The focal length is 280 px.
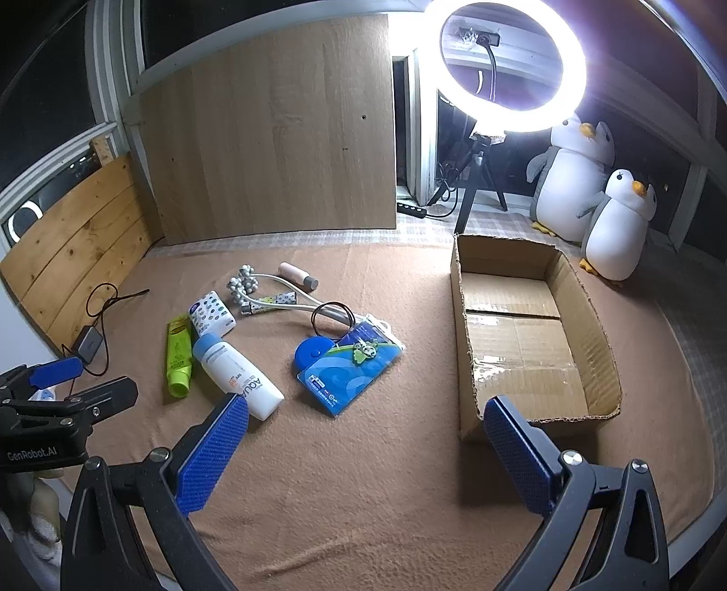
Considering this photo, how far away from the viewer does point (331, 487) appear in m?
0.22

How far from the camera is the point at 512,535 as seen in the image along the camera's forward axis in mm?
169

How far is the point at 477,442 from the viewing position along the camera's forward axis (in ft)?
0.78

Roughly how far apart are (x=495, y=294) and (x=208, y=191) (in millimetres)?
572

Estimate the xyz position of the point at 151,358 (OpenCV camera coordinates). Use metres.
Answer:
(-0.324, 0.065, 0.335)

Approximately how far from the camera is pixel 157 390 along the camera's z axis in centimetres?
29.7

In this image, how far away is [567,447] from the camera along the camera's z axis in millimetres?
214

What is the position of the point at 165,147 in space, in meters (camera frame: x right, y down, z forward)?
(-0.436, -0.368, 0.416)

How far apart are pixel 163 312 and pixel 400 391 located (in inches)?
16.33

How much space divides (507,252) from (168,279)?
611mm

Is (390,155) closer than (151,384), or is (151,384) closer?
(151,384)

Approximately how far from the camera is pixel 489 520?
185mm

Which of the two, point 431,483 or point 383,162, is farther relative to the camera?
point 383,162

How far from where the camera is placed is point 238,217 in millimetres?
516

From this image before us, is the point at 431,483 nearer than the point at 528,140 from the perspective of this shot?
Yes

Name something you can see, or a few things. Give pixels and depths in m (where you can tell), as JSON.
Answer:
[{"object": "open cardboard box", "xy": [586, 318], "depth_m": 0.266}, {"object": "lit ring lamp", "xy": [510, 63]}]

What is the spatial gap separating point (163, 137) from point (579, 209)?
844 millimetres

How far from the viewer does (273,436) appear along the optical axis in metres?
0.26
